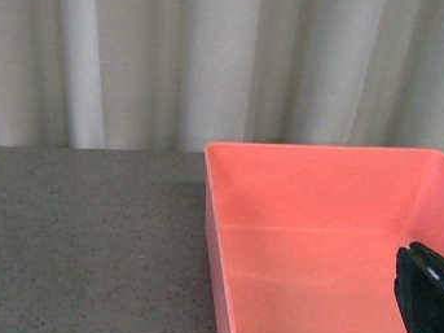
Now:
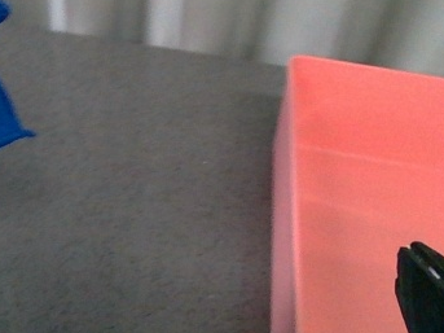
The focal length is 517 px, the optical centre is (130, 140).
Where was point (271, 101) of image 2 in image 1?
[198, 187]
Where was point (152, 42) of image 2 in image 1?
[78, 145]
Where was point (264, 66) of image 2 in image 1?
[188, 155]
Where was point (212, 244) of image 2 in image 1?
out of view
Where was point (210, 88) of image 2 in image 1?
[138, 182]
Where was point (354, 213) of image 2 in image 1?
[289, 284]
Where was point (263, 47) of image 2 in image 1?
[184, 137]
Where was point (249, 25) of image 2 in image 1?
[167, 118]
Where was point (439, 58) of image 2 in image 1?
[340, 128]
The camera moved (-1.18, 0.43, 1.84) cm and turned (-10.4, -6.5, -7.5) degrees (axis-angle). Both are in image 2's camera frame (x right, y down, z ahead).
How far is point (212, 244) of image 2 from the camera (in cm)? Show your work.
Match in image 1: out of view, so can't triangulate
Estimated depth ≈ 44.2 cm
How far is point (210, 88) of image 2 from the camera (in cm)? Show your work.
Match in image 1: (138, 182)
Lens distortion: small
With the camera's turn undone = (138, 182) rotated by (10.4, 6.5, 7.5) degrees = (198, 93)
Disparity in x = 198 - 210 = -12 px
Pixels from centre = 198 - 130 = 68 px
Depth = (focal length · move right - pixels from centre · move ahead) / disparity = (517 · (-1.18) - 68 · 1.84) / (-12) = (-610.06 - 125.12) / (-12) = -735.18 / (-12) = 61.3 cm
